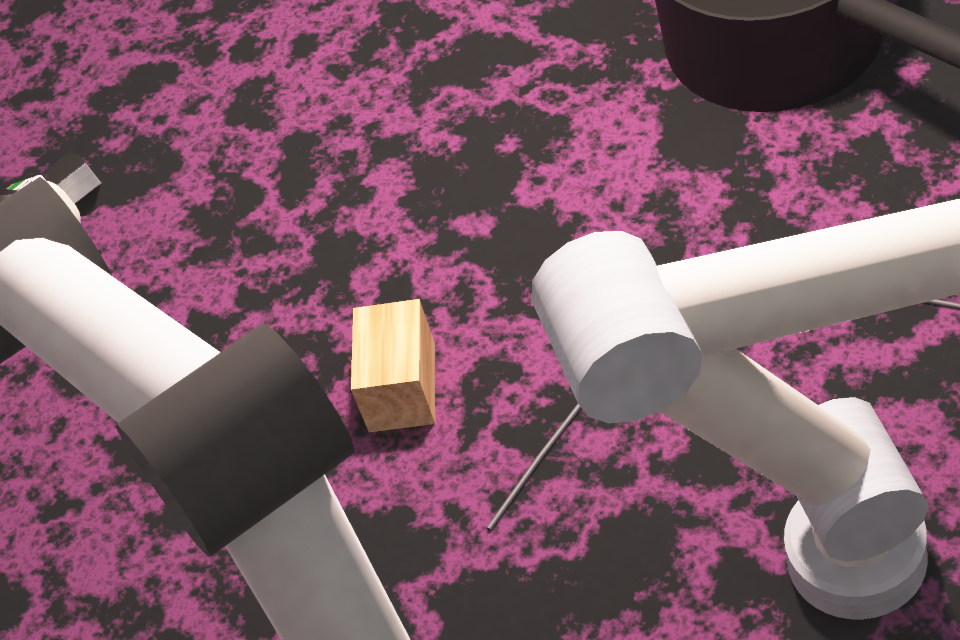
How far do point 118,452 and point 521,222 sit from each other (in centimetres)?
32.9

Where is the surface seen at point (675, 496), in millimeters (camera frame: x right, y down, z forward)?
(124, 112, 1244)

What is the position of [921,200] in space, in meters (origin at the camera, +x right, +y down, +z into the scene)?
(0.306, -0.083, 1.353)

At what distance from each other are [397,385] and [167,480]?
0.542 m

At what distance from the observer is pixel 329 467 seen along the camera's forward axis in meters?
0.780

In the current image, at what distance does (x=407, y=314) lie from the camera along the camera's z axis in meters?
1.314

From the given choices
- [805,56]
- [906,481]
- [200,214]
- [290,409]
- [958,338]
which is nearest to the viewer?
[290,409]

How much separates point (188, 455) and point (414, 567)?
1.699 feet

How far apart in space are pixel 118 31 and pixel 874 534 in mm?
826

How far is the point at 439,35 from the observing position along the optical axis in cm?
155.0

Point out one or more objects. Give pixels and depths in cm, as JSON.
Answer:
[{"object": "block", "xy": [393, 365], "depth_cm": 128.9}]

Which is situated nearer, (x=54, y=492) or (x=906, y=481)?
(x=906, y=481)

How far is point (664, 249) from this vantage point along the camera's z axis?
1.370 meters

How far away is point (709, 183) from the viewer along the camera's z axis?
1400 mm

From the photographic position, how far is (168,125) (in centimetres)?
154.7

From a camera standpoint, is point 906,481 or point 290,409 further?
point 906,481

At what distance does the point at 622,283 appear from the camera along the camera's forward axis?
92.7 cm

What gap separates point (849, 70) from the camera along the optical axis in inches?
55.91
